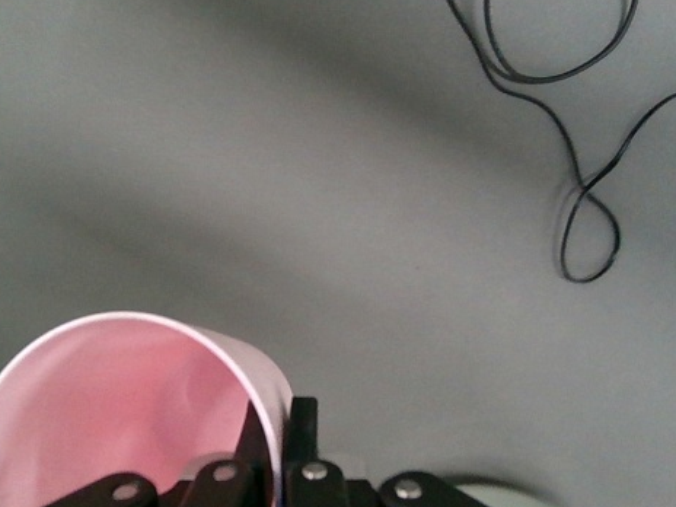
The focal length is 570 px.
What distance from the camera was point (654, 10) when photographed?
17.55 inches

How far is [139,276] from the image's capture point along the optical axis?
0.463m

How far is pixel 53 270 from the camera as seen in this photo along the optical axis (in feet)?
1.504

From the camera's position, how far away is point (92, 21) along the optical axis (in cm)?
42.6

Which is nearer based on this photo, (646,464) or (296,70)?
(296,70)

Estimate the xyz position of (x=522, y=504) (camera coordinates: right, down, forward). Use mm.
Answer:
(149, 204, 469)

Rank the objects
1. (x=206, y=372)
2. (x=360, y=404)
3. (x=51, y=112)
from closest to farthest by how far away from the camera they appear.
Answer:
(x=206, y=372), (x=51, y=112), (x=360, y=404)

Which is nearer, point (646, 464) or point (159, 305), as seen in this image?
point (159, 305)

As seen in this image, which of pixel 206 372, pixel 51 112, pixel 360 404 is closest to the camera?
pixel 206 372

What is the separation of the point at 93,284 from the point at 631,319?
0.453 metres

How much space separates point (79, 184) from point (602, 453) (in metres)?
0.503

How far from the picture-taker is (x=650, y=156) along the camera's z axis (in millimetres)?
465

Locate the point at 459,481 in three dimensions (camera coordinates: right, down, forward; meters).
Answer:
(0.107, 0.201, 0.507)

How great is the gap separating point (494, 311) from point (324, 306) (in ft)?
0.470

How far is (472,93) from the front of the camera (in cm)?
45.0

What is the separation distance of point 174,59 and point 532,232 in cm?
32.1

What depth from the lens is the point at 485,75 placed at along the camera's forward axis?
44.8 cm

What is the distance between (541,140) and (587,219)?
7.6 cm

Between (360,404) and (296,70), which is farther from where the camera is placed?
(360,404)

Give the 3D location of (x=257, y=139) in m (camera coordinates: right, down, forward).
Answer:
(-0.065, -0.092, 0.448)

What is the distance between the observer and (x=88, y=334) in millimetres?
143

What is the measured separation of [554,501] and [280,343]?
0.930ft

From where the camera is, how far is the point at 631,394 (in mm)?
500
